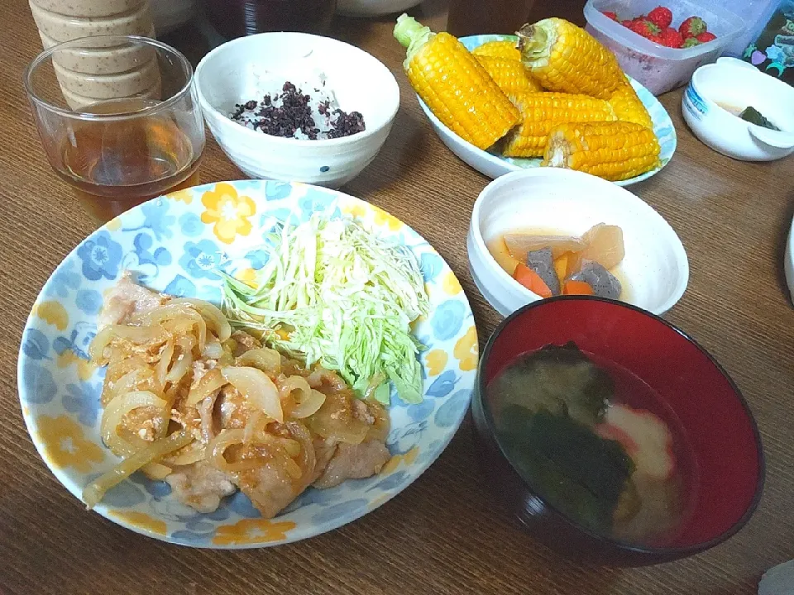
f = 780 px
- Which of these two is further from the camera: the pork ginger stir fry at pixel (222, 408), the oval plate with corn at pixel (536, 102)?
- The oval plate with corn
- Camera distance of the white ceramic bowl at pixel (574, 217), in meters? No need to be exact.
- Roughly 0.50 m
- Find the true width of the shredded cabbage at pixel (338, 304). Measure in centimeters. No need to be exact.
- Roughly 8 cm
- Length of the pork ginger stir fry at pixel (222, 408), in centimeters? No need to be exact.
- Roughly 14 cm
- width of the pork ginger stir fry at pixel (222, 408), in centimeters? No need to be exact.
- Roughly 8 cm
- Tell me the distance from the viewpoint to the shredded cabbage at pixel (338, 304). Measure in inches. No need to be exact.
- Roughly 17 in
